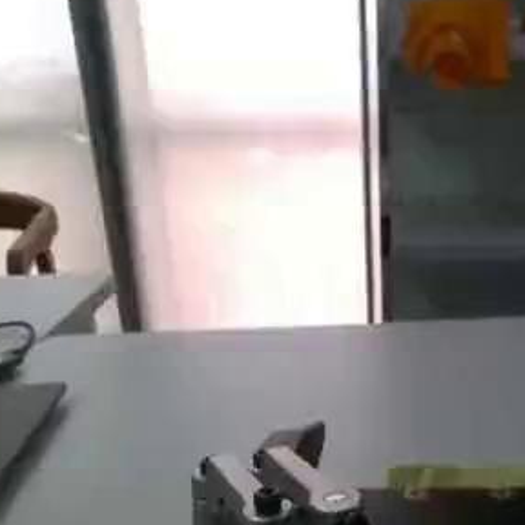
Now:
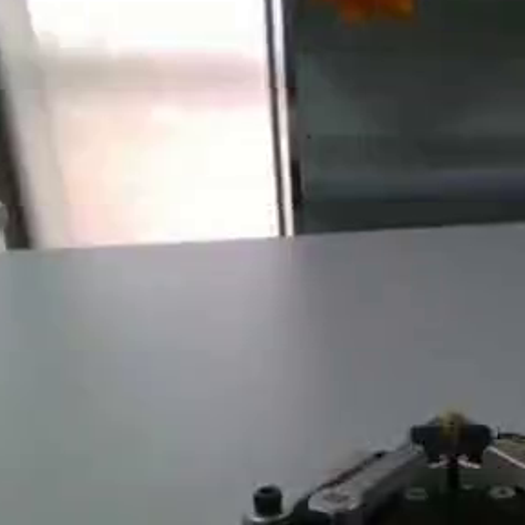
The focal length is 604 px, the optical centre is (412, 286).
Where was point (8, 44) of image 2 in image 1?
[128, 103]
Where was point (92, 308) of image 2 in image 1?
[183, 408]
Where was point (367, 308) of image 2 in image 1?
[458, 422]
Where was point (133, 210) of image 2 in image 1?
[231, 261]
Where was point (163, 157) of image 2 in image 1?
[261, 212]
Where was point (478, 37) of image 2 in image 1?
out of view
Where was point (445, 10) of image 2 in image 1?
out of view
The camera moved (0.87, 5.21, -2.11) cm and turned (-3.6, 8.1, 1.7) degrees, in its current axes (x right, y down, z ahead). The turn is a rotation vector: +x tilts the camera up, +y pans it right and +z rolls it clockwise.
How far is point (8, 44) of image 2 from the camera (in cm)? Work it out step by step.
Match in image 1: (128, 103)
Lens distortion: too large to triangulate
Estimated depth ≈ 144.4 cm
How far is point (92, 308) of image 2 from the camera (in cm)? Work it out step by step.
Match in image 1: (183, 408)
Lens distortion: small
Without the rotation = (183, 408) rotated by (3.6, -8.1, -1.7) degrees = (86, 384)
Parallax in y = 384 - 308 = 76 px
Pixels from centre = 384 - 286 = 98 px
Depth = (focal length · move down - pixels from centre · move ahead) / parallax = (604 · 5.21 - 98 · (-2.11)) / 76 = (3146.84 - (-206.78)) / 76 = 3353.62 / 76 = 44.1 cm
